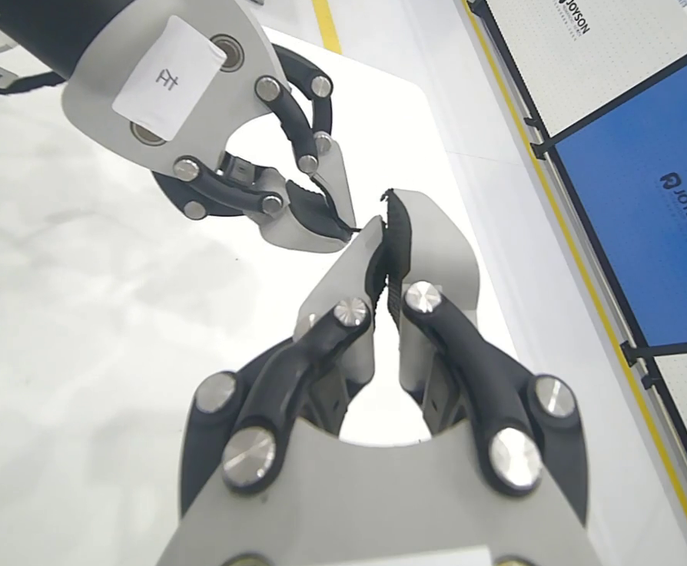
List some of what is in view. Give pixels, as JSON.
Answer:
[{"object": "zip tie", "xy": [388, 193]}]

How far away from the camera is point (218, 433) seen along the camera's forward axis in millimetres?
76

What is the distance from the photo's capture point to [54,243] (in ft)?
1.027

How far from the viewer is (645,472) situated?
144.1 centimetres

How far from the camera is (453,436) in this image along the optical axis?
0.065 m

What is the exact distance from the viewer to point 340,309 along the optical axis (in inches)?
3.49

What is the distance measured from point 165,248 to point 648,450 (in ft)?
6.789

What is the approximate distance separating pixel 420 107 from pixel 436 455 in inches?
22.56

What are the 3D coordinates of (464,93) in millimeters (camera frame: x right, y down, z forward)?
(670, -1060, 1662)

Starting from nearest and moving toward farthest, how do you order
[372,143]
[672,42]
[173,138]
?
[173,138]
[372,143]
[672,42]

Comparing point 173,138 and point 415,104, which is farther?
point 415,104

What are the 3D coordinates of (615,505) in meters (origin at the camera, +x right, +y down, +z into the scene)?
(1.061, 0.851, 1.334)

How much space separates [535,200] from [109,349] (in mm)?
1889

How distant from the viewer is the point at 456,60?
1707 millimetres

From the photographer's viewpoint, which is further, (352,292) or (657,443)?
(657,443)

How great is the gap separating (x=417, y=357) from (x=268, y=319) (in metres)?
0.289

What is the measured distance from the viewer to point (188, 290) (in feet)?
1.129

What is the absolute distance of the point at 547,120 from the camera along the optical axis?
5.859 ft
